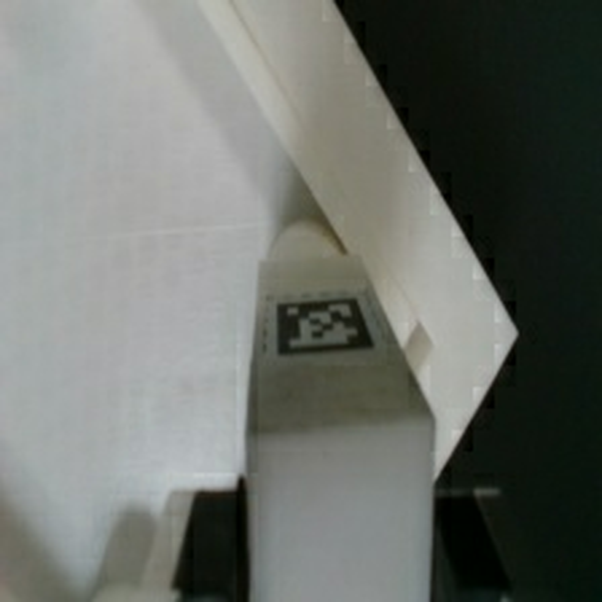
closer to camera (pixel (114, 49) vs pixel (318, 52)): pixel (318, 52)
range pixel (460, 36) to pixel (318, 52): 5.9 cm
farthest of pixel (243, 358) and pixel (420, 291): pixel (243, 358)
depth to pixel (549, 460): 17.3 cm
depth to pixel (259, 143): 15.0 cm
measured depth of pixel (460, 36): 15.0 cm
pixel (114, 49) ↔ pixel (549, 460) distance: 18.7 cm
